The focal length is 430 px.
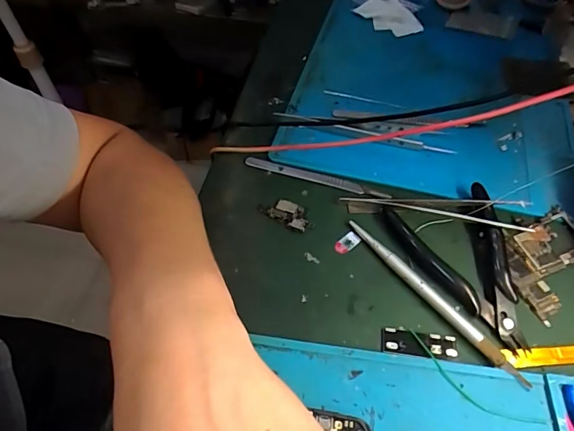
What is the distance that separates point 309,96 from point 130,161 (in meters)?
0.176

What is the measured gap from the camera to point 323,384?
241 mm

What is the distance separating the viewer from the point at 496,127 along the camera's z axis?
0.368 m

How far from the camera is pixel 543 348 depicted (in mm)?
255

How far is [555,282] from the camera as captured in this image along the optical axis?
282 mm

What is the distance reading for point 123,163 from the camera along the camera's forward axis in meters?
0.299

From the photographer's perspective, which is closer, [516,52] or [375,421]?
[375,421]

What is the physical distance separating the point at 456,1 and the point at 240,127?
294mm

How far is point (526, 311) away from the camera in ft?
0.882

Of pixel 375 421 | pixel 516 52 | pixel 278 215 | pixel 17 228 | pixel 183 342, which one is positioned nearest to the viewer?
pixel 183 342

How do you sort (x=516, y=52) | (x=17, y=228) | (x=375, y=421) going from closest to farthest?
(x=375, y=421) → (x=516, y=52) → (x=17, y=228)

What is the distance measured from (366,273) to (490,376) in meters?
0.094

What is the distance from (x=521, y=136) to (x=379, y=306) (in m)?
0.206

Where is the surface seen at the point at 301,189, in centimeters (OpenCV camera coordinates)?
(1.1, -2.0, 33.1)

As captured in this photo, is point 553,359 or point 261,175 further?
point 261,175

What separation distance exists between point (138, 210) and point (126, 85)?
1.279 metres

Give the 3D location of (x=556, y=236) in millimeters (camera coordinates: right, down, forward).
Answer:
(191, 15, 302)

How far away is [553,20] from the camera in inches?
16.87

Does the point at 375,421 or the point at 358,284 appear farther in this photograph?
the point at 358,284

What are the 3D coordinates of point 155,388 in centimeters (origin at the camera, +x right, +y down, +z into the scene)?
(-5.0, 6.6, 16.3)

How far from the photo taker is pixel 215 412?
0.531 ft

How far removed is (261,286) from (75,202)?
5.80 inches

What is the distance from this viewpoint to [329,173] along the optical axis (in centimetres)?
33.9
